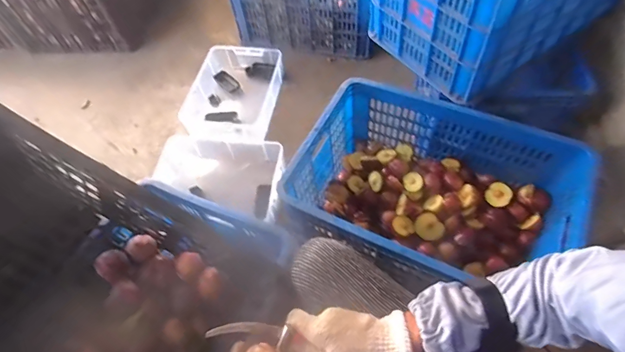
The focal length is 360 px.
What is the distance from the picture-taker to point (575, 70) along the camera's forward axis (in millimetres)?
953

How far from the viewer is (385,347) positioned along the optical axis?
14.45 inches

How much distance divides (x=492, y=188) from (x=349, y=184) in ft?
1.110

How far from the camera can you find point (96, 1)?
129.6cm

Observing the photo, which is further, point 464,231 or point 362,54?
point 362,54

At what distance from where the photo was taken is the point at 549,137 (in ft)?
2.403

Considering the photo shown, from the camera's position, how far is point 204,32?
1498 mm

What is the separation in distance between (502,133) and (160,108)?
1081 millimetres

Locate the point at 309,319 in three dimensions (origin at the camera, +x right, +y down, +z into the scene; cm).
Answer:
(-0.3, 15.6, 39.5)

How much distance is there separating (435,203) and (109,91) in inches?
48.11

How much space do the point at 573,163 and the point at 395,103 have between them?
1.254ft

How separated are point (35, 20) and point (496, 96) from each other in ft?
5.406

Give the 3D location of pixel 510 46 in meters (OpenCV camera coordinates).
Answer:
(0.399, -0.262, 0.732)

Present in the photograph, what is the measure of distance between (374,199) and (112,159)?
850 mm

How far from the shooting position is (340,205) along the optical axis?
964mm

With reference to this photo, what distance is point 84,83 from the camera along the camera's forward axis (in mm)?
1398

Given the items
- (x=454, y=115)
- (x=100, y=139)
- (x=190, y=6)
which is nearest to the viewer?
(x=454, y=115)

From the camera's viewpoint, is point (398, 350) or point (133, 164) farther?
point (133, 164)

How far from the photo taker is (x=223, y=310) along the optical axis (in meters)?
0.670

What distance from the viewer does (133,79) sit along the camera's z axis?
136.9 cm

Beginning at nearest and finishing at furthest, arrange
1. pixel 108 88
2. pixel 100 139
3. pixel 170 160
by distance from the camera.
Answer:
1. pixel 170 160
2. pixel 100 139
3. pixel 108 88

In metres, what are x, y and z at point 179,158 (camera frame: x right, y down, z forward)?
(-0.408, -0.053, 1.110)

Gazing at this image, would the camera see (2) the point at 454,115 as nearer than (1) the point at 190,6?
Yes
